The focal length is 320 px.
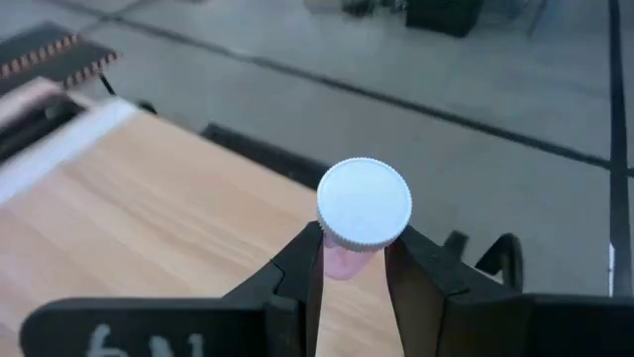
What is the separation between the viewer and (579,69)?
2042 mm

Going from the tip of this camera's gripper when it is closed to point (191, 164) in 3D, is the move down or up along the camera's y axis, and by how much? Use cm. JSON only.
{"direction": "up", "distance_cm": 3.3}

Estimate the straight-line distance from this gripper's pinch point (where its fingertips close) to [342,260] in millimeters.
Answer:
15

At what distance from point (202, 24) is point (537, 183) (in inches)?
99.23

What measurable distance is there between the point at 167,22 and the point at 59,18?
36.89 inches

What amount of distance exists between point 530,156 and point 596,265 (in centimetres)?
57.1

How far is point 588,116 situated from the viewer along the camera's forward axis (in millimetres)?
1751

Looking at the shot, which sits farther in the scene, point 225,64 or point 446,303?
point 225,64

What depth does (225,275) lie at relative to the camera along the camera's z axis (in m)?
0.228

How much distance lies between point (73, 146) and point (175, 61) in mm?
2151

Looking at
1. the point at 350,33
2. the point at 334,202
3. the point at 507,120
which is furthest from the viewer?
the point at 350,33

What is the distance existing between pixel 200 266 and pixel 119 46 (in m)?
2.712

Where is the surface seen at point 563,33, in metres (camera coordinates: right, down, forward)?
(1.790, -1.089, 2.351)

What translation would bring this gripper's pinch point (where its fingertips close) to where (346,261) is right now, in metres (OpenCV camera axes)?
(-0.001, 0.012, 0.010)

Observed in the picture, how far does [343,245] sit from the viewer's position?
87mm

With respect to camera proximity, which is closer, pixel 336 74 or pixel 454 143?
pixel 454 143

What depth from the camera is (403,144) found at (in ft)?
5.354

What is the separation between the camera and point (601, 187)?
4.703 feet

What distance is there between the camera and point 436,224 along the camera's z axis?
52.37 inches

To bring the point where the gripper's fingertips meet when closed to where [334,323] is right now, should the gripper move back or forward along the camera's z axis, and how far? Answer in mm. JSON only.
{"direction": "forward", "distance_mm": 97}

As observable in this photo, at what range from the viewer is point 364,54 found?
2.187 m

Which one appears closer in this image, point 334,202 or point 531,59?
point 334,202

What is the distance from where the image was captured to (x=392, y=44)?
226.7 centimetres

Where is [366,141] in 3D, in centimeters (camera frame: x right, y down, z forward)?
(22.7, -19.9, 164.8)

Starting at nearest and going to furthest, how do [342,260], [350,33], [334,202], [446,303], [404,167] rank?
[446,303] < [334,202] < [342,260] < [404,167] < [350,33]

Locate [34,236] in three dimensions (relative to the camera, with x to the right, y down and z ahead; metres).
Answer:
(-0.225, 0.044, 0.247)

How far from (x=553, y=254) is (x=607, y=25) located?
224.6 centimetres
